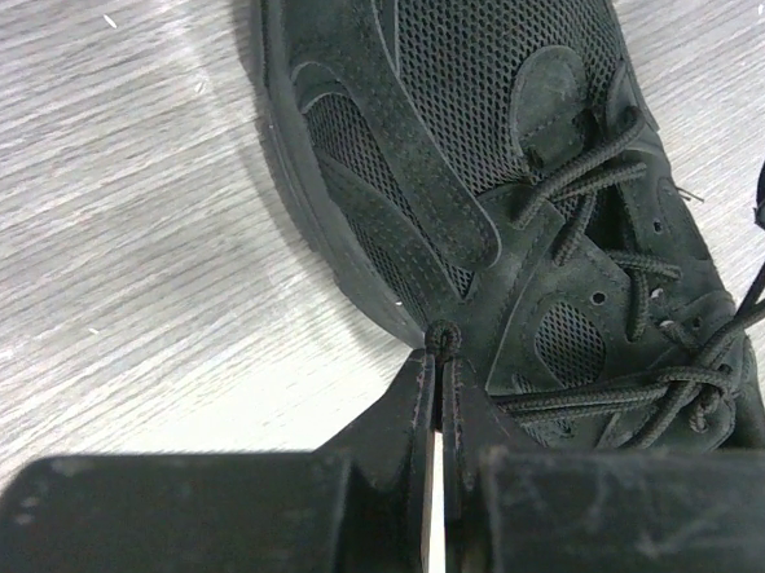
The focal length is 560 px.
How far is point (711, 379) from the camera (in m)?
0.154
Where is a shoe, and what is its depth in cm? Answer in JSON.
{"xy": [470, 166], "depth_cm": 13.8}
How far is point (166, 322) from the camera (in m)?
0.174
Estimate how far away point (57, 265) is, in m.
0.154
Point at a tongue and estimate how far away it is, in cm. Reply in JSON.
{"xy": [549, 136], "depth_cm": 14.0}
